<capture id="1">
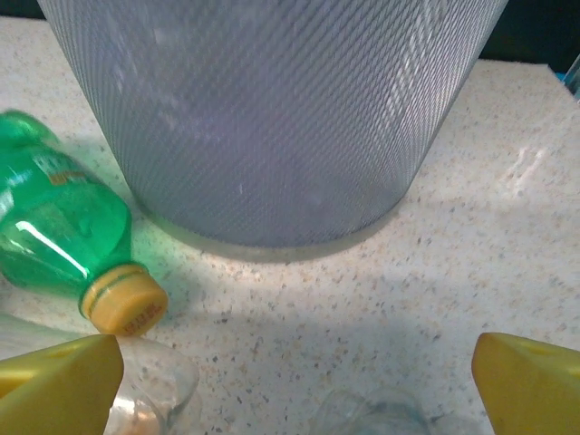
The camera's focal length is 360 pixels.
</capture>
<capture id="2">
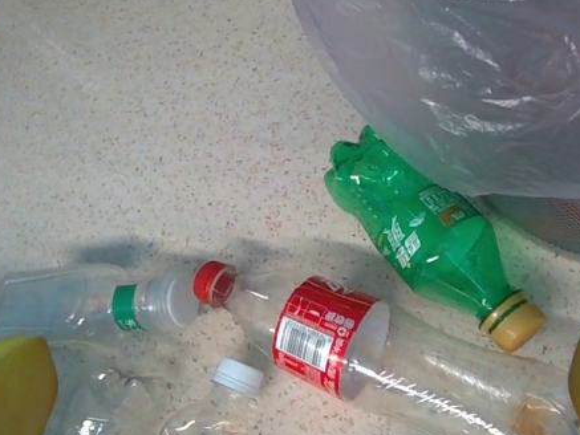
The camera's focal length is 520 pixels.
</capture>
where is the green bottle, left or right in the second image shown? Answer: right
